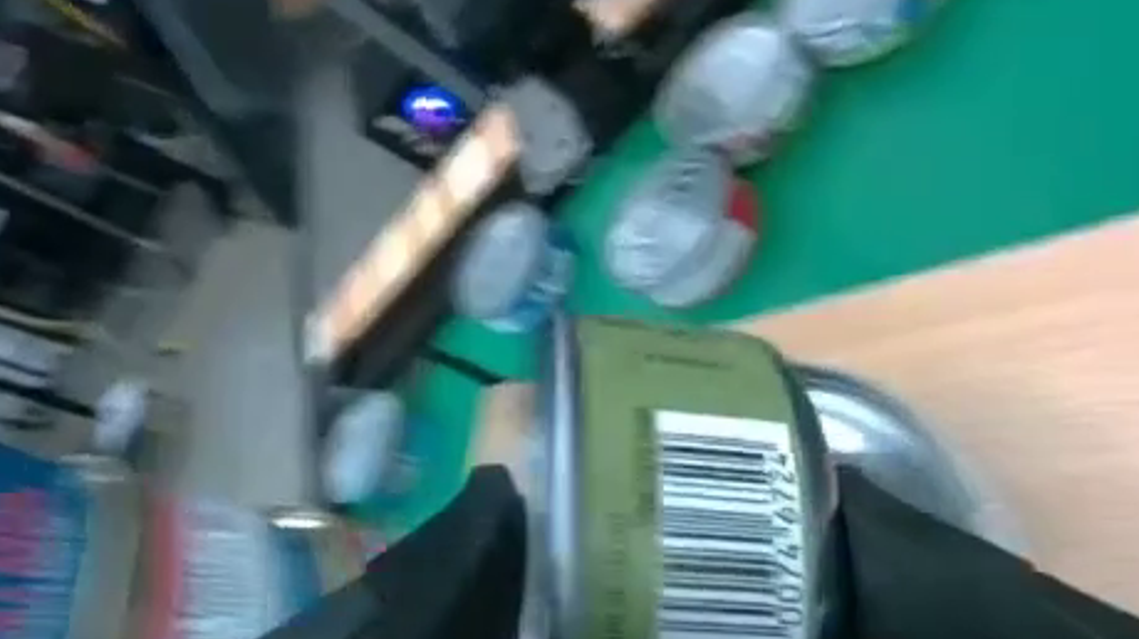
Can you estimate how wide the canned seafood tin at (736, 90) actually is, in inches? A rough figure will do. Approx. 3 in.
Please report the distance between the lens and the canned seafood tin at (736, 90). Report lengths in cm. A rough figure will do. Approx. 44 cm.
